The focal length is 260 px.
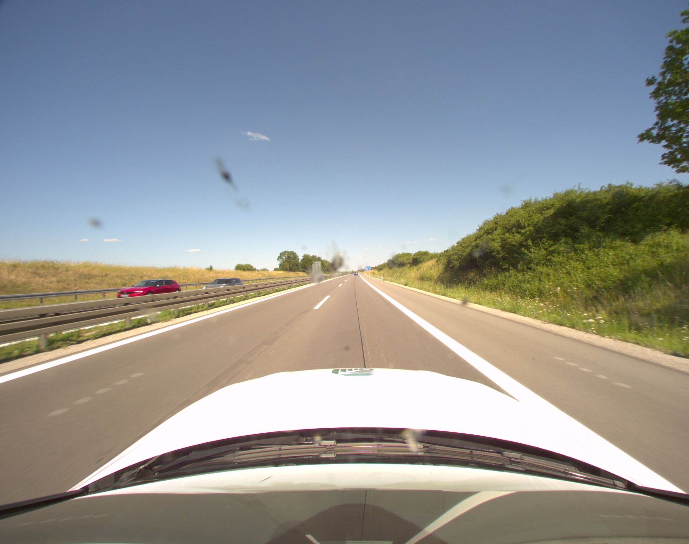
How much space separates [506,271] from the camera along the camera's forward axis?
50.0 ft

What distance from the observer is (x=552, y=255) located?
12.1 metres

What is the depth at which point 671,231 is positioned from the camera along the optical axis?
9.66m

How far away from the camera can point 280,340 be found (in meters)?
5.87

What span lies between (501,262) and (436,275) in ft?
36.7

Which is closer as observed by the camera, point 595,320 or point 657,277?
point 595,320

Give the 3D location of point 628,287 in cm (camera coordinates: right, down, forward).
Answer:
(884, 54, 817)

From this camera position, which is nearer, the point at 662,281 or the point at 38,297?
the point at 662,281

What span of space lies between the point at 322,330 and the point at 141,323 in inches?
225

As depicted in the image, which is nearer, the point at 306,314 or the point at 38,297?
the point at 306,314

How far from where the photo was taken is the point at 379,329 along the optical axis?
683 cm

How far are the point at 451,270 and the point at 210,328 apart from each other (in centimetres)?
2275

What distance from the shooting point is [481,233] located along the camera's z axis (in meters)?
18.8

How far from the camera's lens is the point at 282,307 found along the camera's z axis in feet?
38.3

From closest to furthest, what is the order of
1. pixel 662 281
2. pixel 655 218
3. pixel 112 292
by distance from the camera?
1. pixel 662 281
2. pixel 655 218
3. pixel 112 292

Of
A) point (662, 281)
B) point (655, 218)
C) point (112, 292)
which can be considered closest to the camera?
point (662, 281)

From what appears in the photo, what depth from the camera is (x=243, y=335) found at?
6.37 metres

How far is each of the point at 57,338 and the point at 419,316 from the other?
9480mm

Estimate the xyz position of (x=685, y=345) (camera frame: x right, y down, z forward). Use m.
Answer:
(7.09, 1.57, 5.43)

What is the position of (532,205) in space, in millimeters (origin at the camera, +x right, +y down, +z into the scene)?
(13376, -4641, 18816)

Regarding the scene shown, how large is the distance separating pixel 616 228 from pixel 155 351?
17.4 m

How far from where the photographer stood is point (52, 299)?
18745 mm

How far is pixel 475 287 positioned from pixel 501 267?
2335mm
